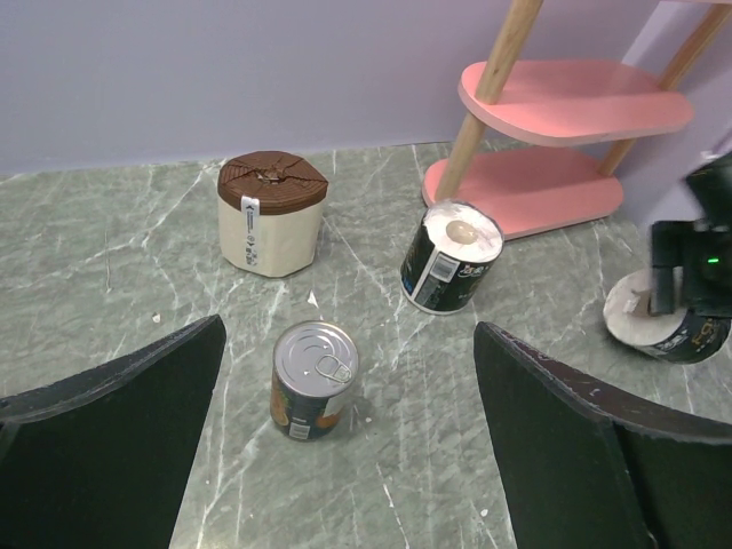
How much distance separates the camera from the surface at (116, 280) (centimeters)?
51.4 cm
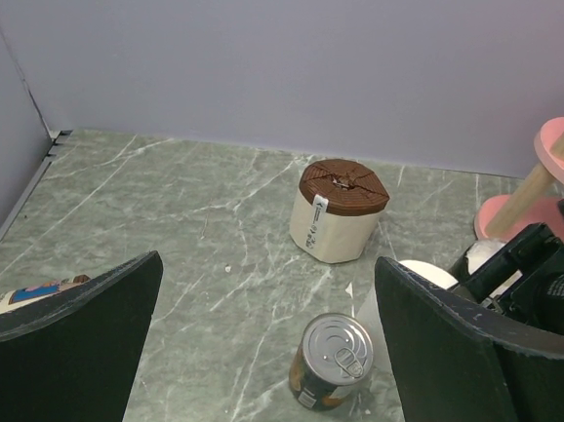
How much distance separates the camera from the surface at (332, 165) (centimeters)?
54.7 cm
